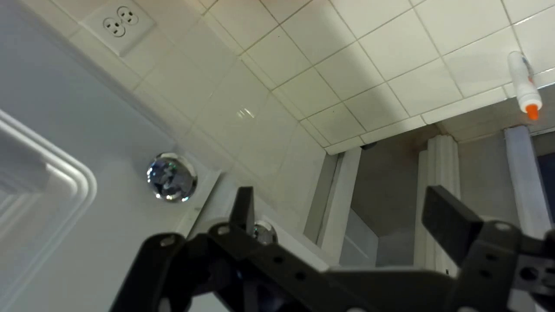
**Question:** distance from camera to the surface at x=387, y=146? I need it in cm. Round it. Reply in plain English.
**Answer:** The surface at x=387, y=146 sits 216 cm from the camera.

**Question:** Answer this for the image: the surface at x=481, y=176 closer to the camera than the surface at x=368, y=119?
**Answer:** no

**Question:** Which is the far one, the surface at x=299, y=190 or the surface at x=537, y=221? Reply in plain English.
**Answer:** Of the surface at x=299, y=190 and the surface at x=537, y=221, the more remote from the camera is the surface at x=537, y=221.

